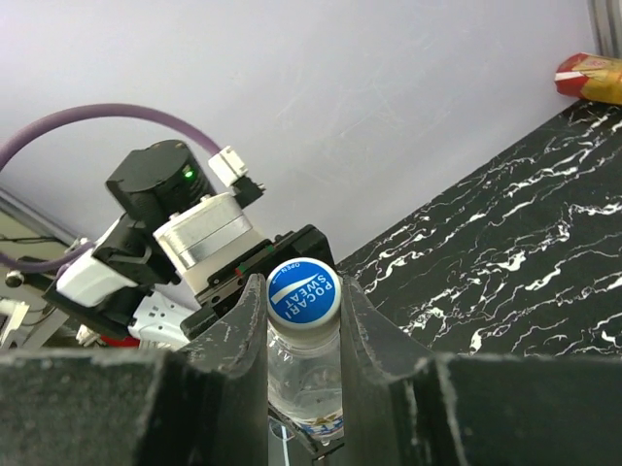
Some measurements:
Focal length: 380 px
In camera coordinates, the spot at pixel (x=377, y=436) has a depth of 6.2 cm.
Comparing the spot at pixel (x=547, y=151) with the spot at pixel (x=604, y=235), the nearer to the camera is the spot at pixel (x=604, y=235).
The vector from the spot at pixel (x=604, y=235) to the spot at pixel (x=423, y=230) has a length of 28.7 cm.
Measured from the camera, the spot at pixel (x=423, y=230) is 73.7 cm away.
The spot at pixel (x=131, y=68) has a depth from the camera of 60.1 cm.
